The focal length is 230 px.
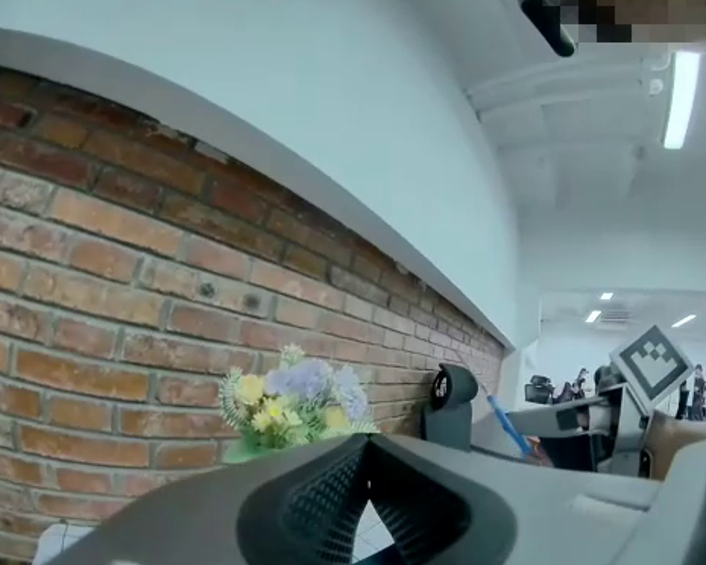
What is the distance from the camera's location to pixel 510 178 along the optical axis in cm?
206.5

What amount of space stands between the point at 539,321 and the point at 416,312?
6.952ft

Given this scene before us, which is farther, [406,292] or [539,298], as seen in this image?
[539,298]

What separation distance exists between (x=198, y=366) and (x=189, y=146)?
1.275ft

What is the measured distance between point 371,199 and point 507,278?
5.355 feet

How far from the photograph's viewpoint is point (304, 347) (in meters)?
0.48

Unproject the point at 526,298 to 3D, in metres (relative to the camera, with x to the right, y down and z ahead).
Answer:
(1.887, 0.116, 2.125)

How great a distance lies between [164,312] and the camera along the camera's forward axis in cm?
30.9

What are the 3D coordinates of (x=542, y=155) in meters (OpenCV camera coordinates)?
(1.728, -1.270, 1.668)

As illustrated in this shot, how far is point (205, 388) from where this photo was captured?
332mm

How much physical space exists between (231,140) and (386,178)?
325 millimetres

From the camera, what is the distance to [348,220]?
1.707 feet

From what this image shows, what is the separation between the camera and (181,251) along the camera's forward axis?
13.30 inches

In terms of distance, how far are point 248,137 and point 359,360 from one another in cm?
54.8

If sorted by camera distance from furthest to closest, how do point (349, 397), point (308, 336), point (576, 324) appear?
point (576, 324) → point (308, 336) → point (349, 397)

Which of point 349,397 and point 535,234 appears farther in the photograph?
point 535,234

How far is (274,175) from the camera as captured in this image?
1.330ft

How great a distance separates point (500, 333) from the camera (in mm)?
1416

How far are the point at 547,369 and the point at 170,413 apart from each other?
6470mm

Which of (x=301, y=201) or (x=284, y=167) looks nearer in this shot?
(x=284, y=167)

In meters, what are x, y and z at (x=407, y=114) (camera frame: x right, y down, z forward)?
(0.155, -0.513, 0.622)

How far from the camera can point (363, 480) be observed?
0.270 ft

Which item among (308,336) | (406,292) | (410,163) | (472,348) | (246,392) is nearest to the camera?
(246,392)
